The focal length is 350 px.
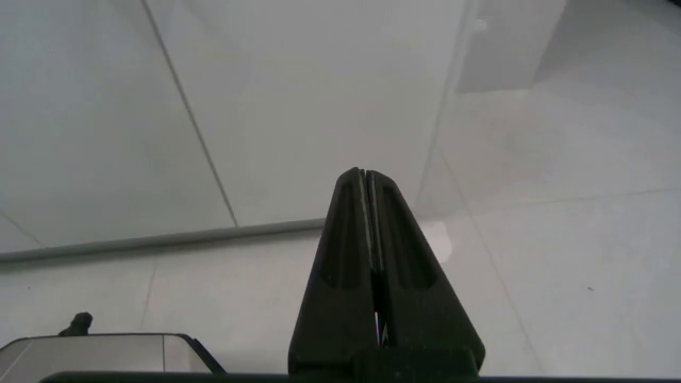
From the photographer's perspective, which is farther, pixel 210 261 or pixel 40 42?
pixel 210 261

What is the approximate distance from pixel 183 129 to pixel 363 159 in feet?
1.011

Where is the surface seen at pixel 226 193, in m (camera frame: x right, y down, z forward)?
(-0.223, 0.001, 0.680)

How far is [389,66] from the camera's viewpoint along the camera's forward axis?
0.497m

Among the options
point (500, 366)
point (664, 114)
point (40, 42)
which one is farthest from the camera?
point (664, 114)

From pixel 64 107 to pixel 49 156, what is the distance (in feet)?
0.385

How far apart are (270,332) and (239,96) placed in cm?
47.4

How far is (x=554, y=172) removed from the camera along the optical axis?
97.2cm

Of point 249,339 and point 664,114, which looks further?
point 664,114

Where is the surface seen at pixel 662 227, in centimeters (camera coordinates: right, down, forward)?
(80.7, 8.5, 86.4)

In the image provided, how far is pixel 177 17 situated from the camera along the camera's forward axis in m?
0.411

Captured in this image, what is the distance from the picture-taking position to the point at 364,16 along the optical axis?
43.8cm

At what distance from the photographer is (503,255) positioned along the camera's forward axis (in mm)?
813

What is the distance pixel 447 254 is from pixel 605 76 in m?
1.019

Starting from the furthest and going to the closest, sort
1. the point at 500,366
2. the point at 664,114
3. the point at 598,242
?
the point at 664,114
the point at 598,242
the point at 500,366

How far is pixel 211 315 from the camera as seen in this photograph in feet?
2.405

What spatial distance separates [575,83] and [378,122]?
1.050m

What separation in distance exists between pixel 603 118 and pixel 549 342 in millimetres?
810

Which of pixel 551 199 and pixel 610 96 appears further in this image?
pixel 610 96

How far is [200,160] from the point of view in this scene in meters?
0.600

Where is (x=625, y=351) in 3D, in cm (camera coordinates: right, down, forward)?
(56.4, 31.4, 68.4)

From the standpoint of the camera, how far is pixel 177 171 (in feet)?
2.012

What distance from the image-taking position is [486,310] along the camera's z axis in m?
0.736
